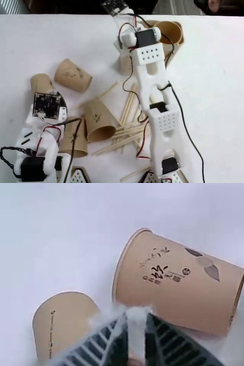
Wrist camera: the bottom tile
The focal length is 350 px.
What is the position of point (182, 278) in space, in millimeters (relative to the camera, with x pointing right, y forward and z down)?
(42, 243, 2)

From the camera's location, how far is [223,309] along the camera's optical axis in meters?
0.24

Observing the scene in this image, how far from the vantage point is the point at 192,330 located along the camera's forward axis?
282 mm

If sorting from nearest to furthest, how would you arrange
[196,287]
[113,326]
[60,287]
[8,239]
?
[113,326] < [196,287] < [60,287] < [8,239]

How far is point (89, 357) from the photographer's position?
0.357ft

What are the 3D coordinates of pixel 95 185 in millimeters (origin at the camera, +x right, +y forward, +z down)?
(-35, 445, -113)

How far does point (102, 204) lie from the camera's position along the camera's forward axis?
41.7cm

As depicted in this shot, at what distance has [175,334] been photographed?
4.77 inches

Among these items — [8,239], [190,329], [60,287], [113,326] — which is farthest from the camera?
[8,239]

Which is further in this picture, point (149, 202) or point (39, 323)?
point (149, 202)

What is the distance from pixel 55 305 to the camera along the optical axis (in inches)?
10.43

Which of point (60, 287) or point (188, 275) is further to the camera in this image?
point (60, 287)

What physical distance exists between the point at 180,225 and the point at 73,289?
12.8cm

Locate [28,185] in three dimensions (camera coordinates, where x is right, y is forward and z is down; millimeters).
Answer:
(-129, 489, -124)

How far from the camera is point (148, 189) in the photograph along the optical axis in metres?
0.41

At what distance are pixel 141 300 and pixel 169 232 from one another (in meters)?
0.13

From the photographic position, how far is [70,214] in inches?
16.64

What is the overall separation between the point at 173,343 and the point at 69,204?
1.141 ft

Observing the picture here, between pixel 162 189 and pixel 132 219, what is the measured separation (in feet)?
0.18

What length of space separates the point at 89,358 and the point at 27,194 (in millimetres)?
407

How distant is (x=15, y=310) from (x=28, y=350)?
0.05 metres

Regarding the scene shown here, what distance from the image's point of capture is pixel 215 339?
0.888ft

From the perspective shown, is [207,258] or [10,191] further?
[10,191]
